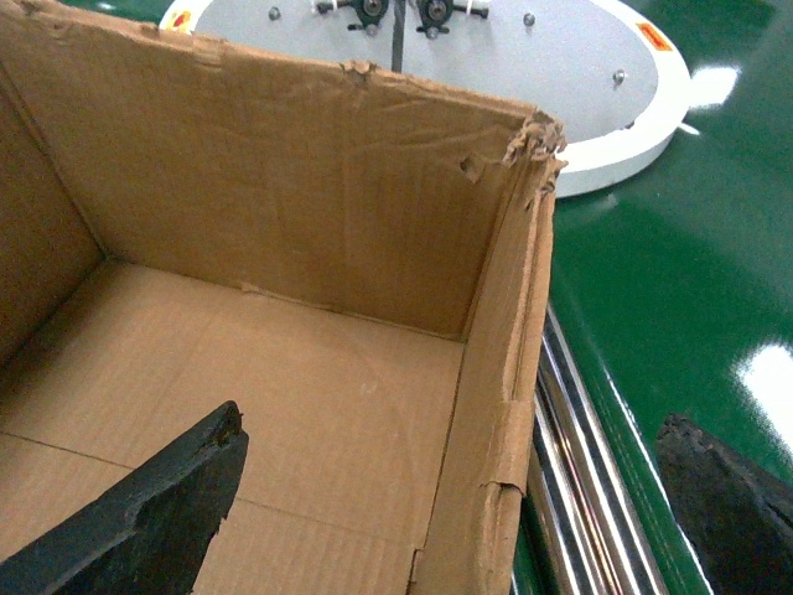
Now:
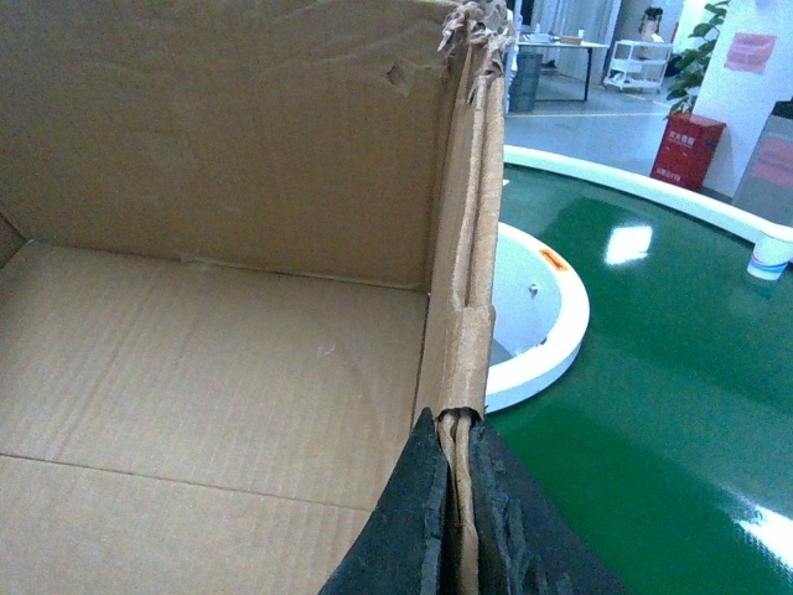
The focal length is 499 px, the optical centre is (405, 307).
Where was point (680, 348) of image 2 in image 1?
[788, 157]
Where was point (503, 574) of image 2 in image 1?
on the gripper
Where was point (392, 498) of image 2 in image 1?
on the gripper
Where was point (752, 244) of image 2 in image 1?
out of view
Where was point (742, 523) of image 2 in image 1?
out of view
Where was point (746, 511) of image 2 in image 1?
out of view
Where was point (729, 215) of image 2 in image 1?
out of view
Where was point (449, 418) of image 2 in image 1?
on the gripper
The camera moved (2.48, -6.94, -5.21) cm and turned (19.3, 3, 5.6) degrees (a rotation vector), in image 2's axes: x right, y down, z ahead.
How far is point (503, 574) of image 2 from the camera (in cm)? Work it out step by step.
Match in image 1: it moves with the camera, so can't triangulate
Depth ≈ 6.7 cm
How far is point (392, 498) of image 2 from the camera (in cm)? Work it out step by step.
Match in image 1: it moves with the camera, so can't triangulate
Depth ≈ 7.2 cm
